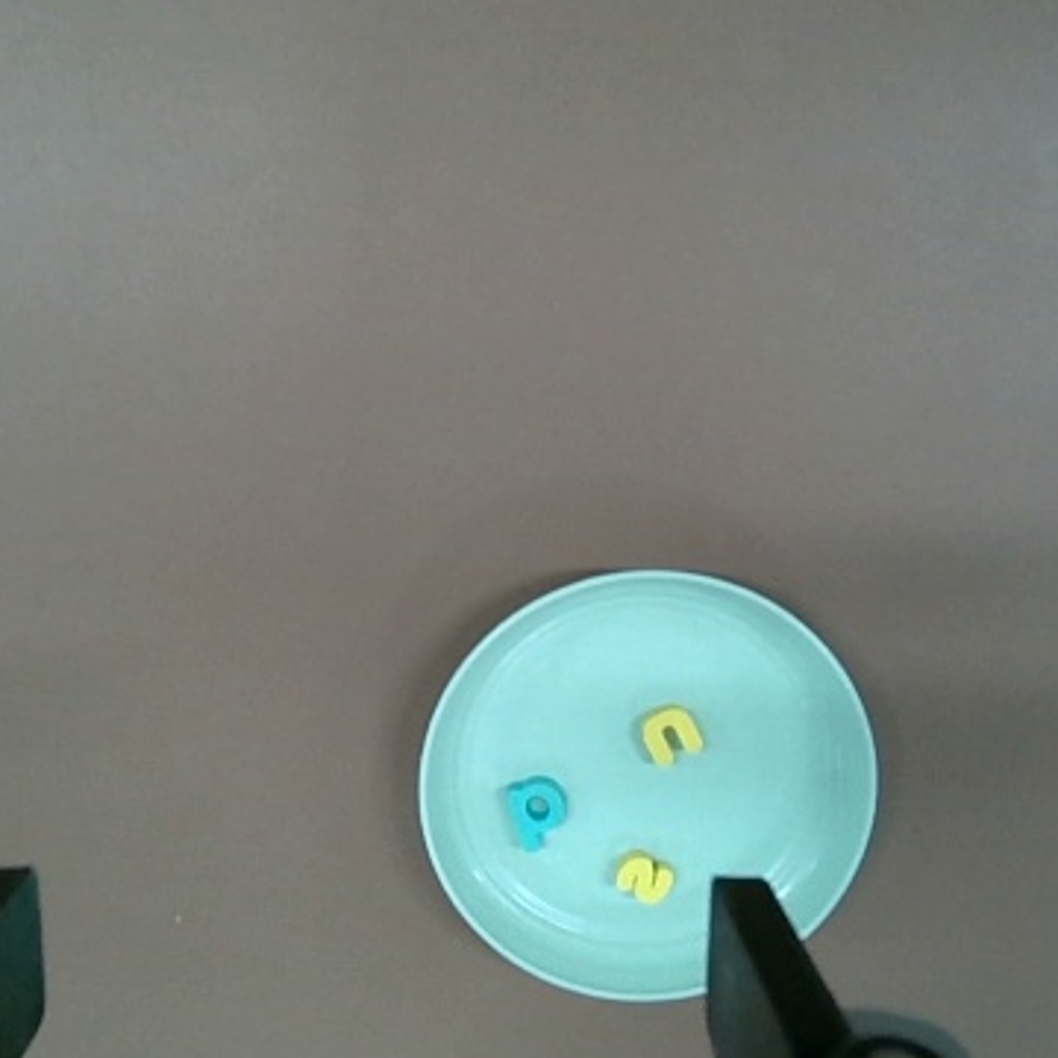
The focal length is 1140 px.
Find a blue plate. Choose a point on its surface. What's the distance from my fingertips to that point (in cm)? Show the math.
Where the fingertips would meet: at (384, 900), depth ~ 16.4 cm
Blue plate: at (548, 792), depth ~ 50.6 cm
Forward = object depth - fingertip depth = 50.6 - 16.4 = 34.2 cm
Right of the fingertips ~ 5.0 cm
Down from the fingertips ~ 7.6 cm
Straight-line distance = sqrt(forward**2 + right**2 + down**2) = sqrt(34.2**2 + 5.0**2 + 7.6**2) = 35.4 cm
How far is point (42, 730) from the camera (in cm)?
51.9
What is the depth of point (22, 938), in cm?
14.5
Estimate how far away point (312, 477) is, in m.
0.497
